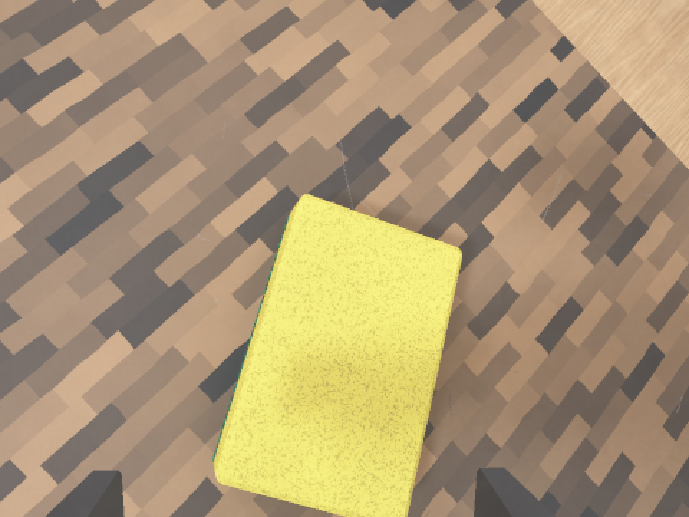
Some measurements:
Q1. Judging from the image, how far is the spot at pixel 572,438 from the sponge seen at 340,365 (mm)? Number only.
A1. 112

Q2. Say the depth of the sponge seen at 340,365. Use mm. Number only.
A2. 167

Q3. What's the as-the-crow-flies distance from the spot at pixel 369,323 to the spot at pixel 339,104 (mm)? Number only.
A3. 97

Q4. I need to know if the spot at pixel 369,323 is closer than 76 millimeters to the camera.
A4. No.

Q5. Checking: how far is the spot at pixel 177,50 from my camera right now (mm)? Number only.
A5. 200

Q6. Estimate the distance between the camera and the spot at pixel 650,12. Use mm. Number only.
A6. 1431

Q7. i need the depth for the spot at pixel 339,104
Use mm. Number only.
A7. 216

